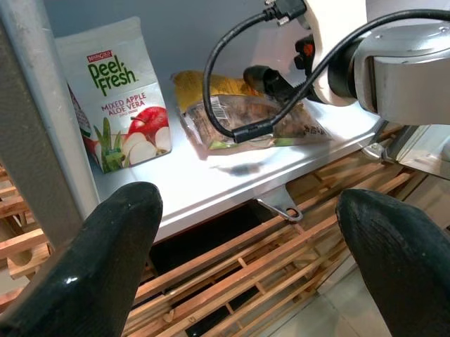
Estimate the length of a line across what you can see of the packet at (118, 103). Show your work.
Actual size ≈ 11.4 cm
Endpoints: (97, 28), (135, 164)
Size in pixels = √((135 − 97)² + (164 − 28)²) = 141 px
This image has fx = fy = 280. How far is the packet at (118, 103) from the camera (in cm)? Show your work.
Depth = focal length × actual size ÷ size in pixels = 280 × 11.4 ÷ 141 = 22.6 cm
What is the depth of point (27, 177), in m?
0.134
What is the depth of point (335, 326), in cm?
81.5
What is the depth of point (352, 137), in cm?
34.9
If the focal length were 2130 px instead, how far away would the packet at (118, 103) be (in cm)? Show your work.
Depth = focal length × actual size ÷ size in pixels = 2130 × 11.4 ÷ 141 = 172.2 cm
